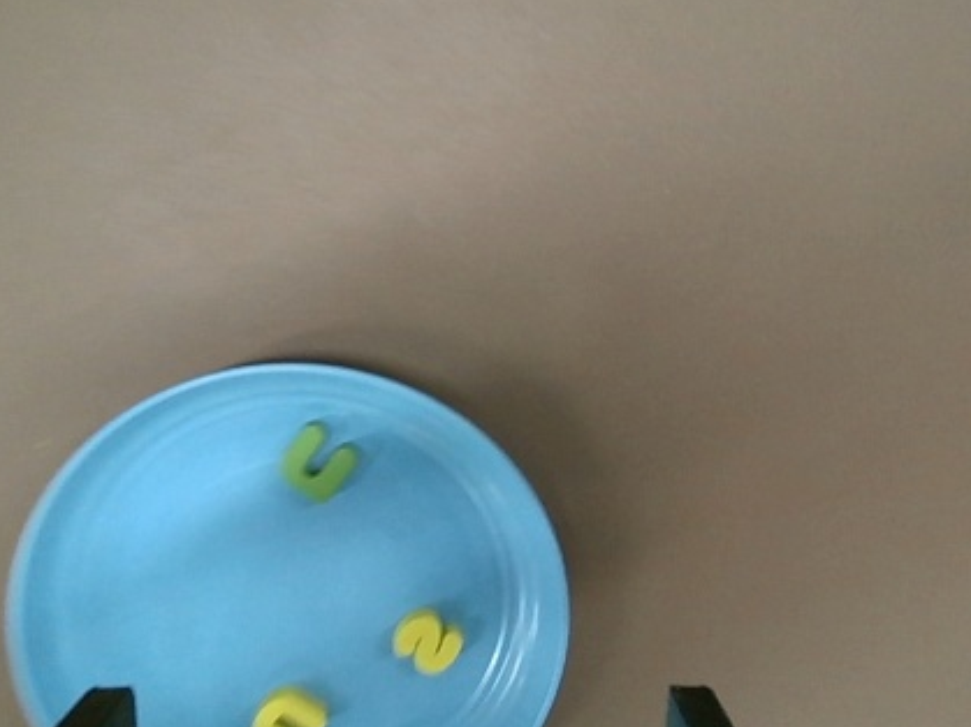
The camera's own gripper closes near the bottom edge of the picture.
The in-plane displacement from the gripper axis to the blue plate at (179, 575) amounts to 9.4 centimeters left and 2.9 centimeters down.
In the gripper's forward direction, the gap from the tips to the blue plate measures 16.3 centimeters.
